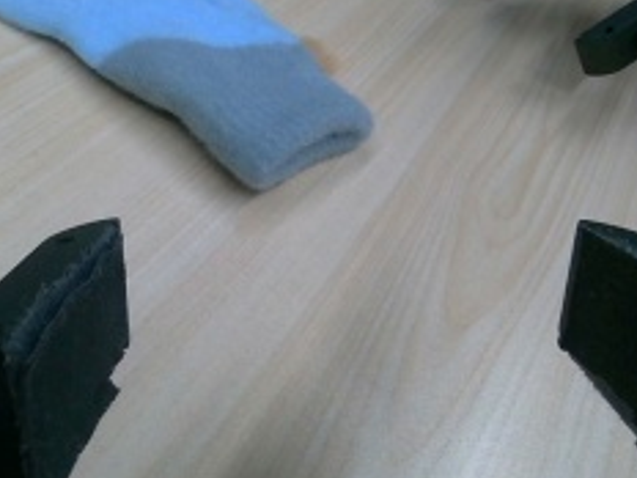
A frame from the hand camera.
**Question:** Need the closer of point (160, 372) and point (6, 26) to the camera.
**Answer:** Point (160, 372).

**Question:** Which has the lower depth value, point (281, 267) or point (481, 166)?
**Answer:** Point (281, 267).

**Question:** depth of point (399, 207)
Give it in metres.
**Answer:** 0.189 metres.

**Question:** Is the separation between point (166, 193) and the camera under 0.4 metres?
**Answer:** Yes.

